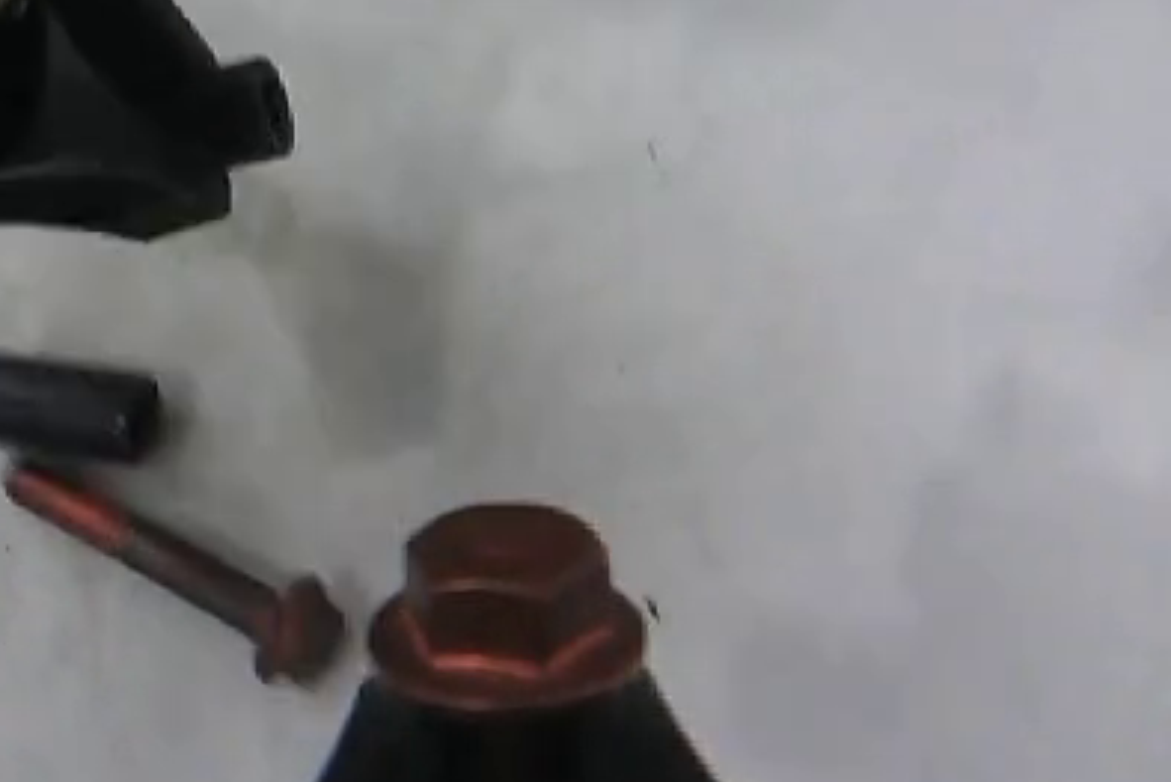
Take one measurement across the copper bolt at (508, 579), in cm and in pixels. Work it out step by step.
True size: about 1.5 cm
Edges: (508, 506), (508, 709)
Apparent size = 709 - 506 = 203 px
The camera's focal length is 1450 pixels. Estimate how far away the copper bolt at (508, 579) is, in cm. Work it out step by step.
Depth = focal length * true size / apparent size = 1450 * 1.5 / 203 = 10.7 cm
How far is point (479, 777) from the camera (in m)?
0.10
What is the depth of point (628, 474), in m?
0.28
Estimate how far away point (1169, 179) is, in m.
0.28
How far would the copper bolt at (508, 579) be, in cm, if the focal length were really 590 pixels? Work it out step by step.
Depth = focal length * true size / apparent size = 590 * 1.5 / 203 = 4.4 cm
